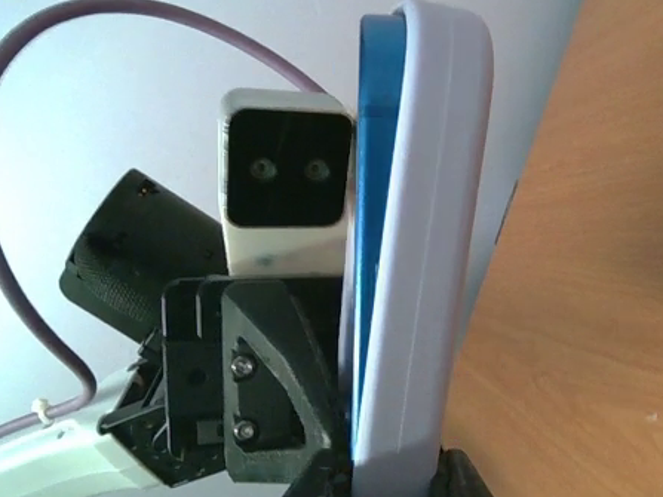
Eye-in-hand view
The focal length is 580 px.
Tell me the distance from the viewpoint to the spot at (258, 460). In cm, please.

17.7 cm from the camera.

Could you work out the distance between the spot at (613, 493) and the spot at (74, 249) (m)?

It's about 0.320 m.

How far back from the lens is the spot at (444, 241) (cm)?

7.4 cm or so.

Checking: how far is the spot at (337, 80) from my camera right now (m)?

0.714 m or so.

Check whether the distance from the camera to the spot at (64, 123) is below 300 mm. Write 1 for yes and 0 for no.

0

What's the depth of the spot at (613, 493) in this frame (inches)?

12.8 in.

